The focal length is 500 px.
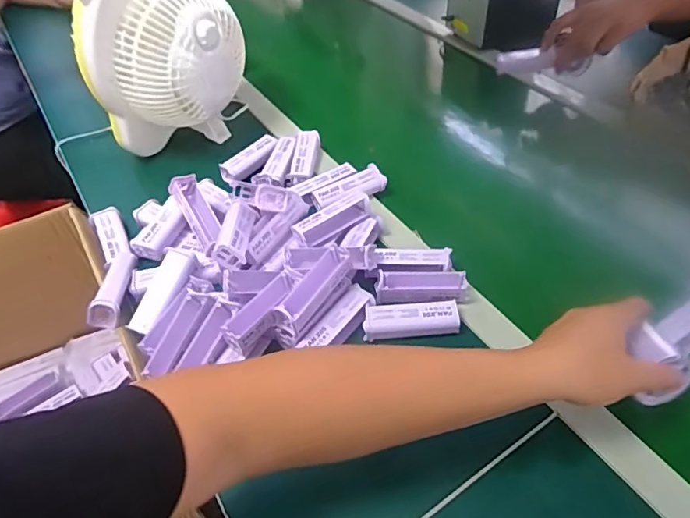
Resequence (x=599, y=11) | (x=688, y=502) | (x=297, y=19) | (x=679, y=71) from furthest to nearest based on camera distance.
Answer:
(x=297, y=19)
(x=679, y=71)
(x=599, y=11)
(x=688, y=502)

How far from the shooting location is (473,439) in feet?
1.52

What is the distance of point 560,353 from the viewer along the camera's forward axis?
38.4cm

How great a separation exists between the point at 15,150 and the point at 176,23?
2.409 ft

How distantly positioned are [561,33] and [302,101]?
1248mm

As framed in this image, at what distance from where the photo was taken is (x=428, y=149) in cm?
179.1

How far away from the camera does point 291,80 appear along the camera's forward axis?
1892 mm

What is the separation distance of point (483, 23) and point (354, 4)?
2.976 ft

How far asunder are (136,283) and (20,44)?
0.91 m

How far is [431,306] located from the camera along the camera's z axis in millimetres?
539

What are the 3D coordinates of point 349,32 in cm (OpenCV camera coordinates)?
(1.8, -79.2, 176.0)

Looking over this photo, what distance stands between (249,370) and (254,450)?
5.1cm

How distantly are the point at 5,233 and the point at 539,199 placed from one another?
1.44 meters

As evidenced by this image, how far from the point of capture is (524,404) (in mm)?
389

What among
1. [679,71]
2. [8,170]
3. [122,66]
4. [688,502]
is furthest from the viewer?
[8,170]

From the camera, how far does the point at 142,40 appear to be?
663mm

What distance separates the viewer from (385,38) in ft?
5.67

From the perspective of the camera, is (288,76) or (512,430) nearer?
(512,430)

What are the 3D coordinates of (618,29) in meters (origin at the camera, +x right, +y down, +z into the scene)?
(0.414, -0.347, 0.744)

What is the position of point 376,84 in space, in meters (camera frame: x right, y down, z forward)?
(0.116, -0.624, 1.800)

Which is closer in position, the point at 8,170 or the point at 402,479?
the point at 402,479

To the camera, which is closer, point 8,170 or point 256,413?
point 256,413

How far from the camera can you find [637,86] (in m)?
0.75
